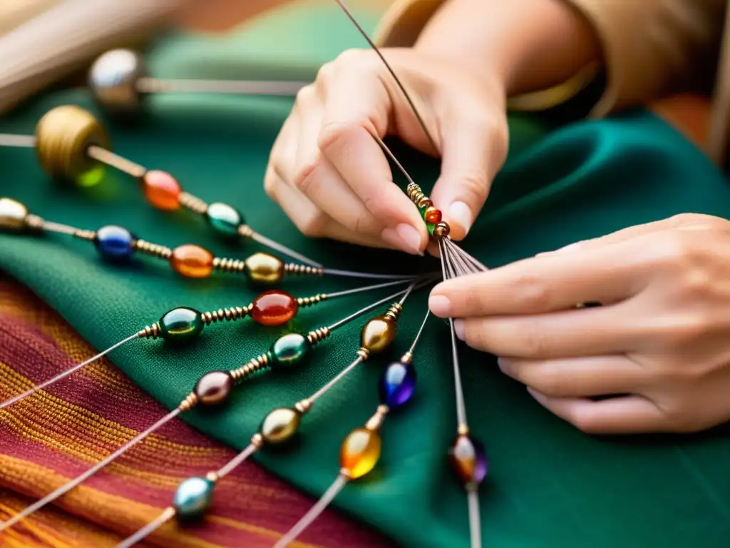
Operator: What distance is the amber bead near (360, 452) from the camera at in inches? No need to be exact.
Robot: 8 in
